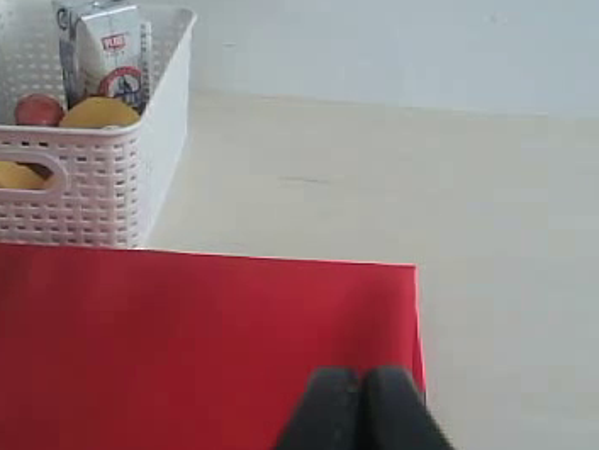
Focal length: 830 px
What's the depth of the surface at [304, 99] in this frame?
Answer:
It's roughly 27.6 in from the lens.
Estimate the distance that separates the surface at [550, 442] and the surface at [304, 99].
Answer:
Best guess: 15.7 in.
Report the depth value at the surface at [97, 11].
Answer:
Looks like 21.9 in.
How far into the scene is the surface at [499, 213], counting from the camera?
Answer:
It's roughly 21.5 in from the lens.
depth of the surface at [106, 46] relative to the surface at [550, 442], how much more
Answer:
Just about 7.2 in.
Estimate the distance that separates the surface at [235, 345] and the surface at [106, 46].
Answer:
It comes to 9.8 in.
